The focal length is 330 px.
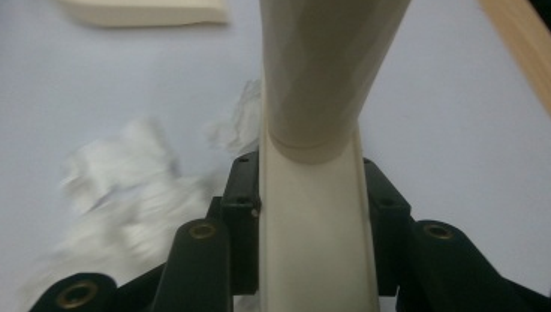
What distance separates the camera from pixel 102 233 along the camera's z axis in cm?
14.2

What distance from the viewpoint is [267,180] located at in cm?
8.4

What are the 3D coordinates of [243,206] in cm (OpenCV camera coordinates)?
(-0.8, 1.2, 7.8)

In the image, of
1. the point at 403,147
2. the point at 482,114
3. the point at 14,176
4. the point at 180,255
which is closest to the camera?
the point at 180,255

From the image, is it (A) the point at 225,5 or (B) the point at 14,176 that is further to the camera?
(A) the point at 225,5

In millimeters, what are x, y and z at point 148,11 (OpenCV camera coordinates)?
(-73, -83, 186)

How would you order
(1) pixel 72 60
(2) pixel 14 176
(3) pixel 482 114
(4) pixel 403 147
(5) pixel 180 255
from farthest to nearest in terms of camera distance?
(3) pixel 482 114, (4) pixel 403 147, (1) pixel 72 60, (2) pixel 14 176, (5) pixel 180 255

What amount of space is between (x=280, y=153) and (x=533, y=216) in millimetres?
195

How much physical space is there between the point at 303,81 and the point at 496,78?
0.246m

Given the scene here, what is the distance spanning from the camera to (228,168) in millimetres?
168

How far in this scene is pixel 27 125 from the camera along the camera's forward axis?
15.5cm

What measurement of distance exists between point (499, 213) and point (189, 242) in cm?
19.7

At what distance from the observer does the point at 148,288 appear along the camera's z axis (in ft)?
0.216

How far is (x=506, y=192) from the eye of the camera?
7.94 inches

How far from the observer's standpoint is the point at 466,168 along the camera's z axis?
0.203 metres

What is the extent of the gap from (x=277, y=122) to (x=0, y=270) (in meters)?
0.134

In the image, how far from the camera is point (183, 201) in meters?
0.156

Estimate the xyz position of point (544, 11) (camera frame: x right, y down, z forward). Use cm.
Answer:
(92.9, -50.0, 115.0)

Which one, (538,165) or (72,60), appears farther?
(538,165)

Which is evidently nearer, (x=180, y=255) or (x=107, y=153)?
(x=180, y=255)

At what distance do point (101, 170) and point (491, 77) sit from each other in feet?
0.878

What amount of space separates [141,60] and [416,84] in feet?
0.580

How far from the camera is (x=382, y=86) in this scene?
0.707 feet
